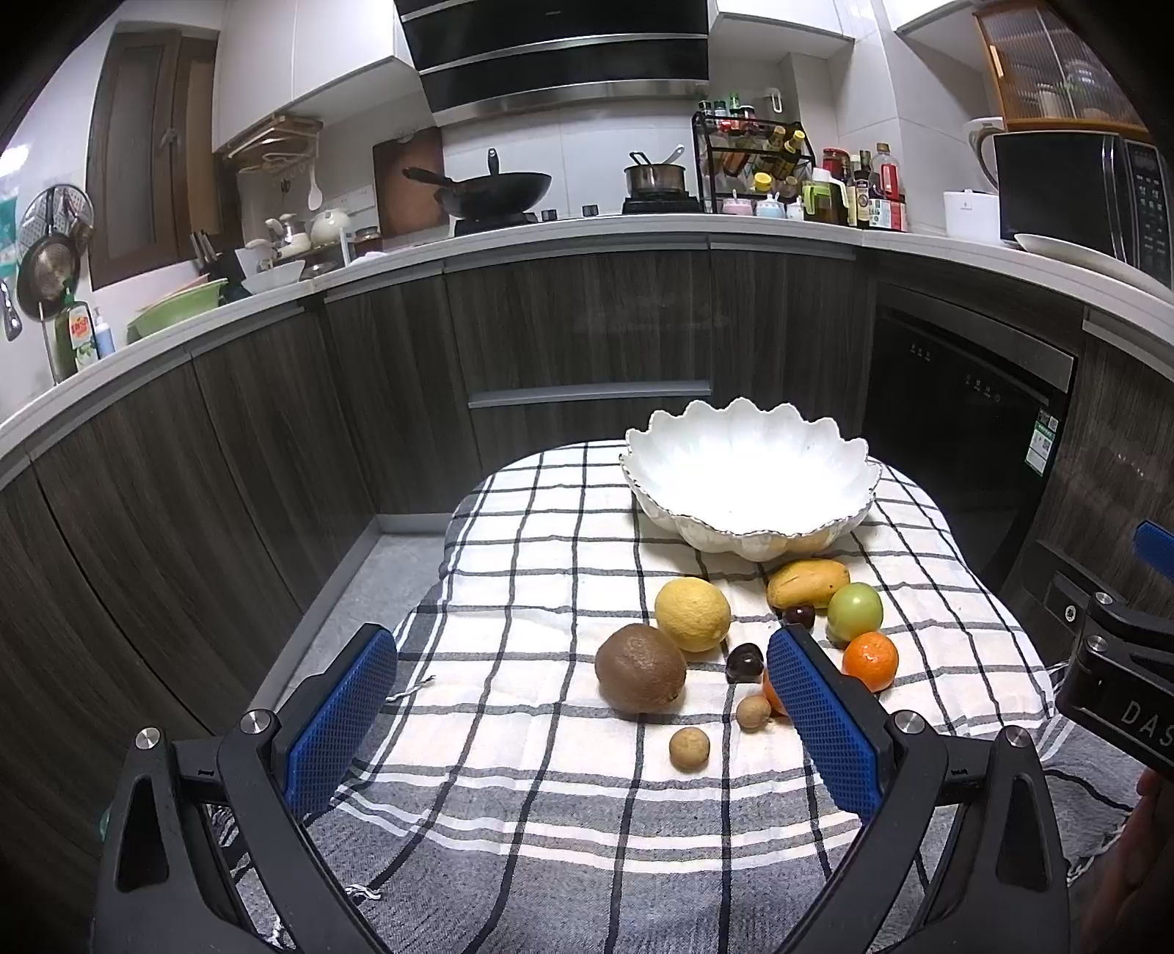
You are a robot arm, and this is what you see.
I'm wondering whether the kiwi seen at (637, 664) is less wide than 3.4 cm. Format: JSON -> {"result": false}
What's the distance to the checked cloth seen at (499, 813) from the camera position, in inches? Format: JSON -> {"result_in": 8.9}
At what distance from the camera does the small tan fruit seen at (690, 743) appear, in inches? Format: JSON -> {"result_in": 9.5}
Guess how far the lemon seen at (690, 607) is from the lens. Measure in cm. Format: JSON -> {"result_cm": 31.0}
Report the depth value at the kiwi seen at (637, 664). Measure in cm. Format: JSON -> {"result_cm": 27.3}
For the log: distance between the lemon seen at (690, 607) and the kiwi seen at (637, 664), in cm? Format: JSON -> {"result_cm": 6.3}
